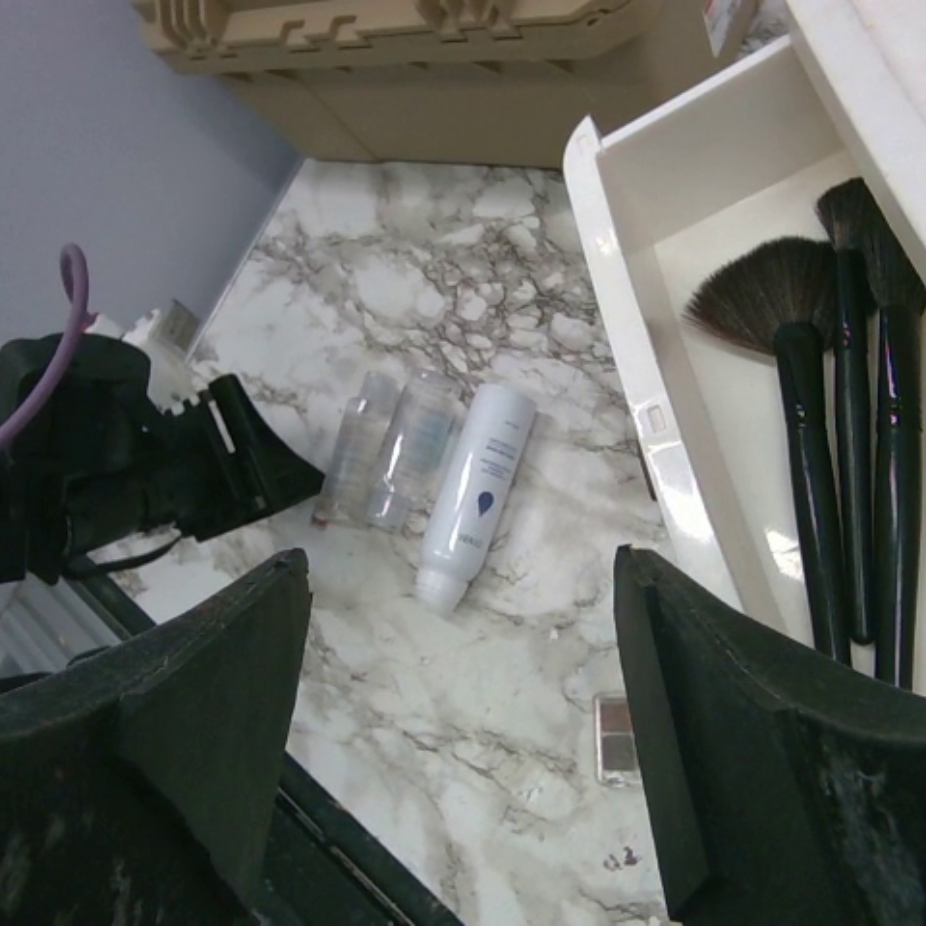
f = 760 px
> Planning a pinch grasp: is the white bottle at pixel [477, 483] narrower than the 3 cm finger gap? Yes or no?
No
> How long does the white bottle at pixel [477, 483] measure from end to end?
15.3 cm
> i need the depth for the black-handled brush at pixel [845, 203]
28.4 cm
